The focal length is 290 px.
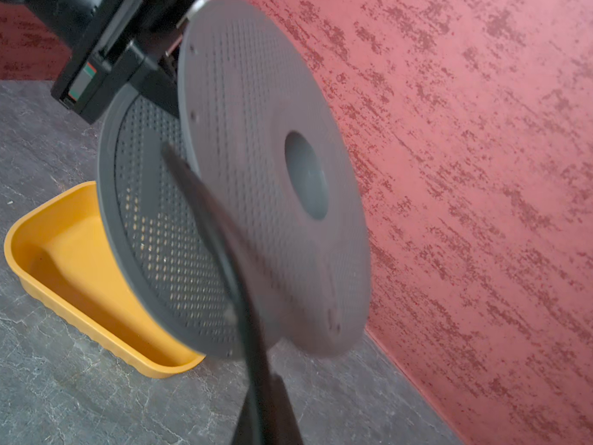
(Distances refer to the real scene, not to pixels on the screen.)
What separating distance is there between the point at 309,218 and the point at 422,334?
19.29 inches

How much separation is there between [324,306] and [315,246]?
0.031 m

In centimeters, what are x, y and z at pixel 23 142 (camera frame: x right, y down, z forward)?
(-41.6, -11.5, 39.5)

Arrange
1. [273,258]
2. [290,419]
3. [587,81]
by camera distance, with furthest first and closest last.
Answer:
[587,81] > [273,258] > [290,419]

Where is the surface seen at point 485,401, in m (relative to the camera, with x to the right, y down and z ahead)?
(0.324, 0.292, 0.546)

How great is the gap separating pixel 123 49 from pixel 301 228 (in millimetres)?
135

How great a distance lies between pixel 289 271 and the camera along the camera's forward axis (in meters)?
0.135

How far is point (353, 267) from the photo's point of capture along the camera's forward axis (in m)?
0.207

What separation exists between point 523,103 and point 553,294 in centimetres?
24.7

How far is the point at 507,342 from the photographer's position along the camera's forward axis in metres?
0.497

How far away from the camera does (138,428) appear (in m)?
0.288

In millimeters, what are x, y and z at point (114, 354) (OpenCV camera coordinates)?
(-206, 139, 302)

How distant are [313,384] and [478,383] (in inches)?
11.83

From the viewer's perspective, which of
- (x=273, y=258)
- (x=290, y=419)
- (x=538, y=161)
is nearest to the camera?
(x=290, y=419)

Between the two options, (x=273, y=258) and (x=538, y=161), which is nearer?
(x=273, y=258)

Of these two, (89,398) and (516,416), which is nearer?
(89,398)

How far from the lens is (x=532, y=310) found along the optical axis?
0.466 metres

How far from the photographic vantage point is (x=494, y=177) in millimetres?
434

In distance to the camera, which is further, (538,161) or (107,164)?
(538,161)

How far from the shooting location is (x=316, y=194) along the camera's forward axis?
202 millimetres

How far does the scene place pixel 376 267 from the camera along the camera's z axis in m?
0.563

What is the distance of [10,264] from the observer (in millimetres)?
248

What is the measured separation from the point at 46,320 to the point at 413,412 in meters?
0.582
